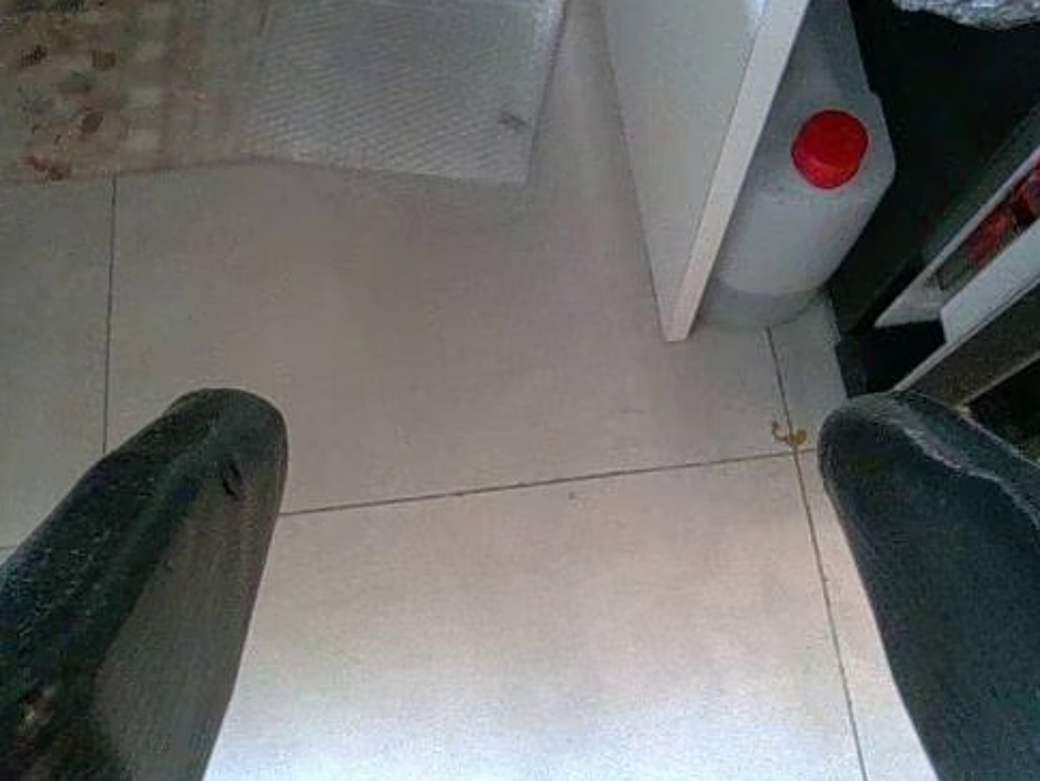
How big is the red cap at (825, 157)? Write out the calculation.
True size ≈ 4.3 cm
Edge pixels: (813, 182), (847, 113)
Size in pixels = √((847 − 813)² + (182 − 113)²) = 77 px
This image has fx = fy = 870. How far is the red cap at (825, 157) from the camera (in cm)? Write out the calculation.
Distance = focal length × true size / size in pixels = 870 × 4.3 / 77 = 48.6 cm
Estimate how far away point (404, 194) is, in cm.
77.9
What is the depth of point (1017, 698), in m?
0.07
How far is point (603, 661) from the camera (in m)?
0.65
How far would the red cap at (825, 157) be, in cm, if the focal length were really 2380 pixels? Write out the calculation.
Distance = focal length × true size / size in pixels = 2380 × 4.3 / 77 = 132.9 cm
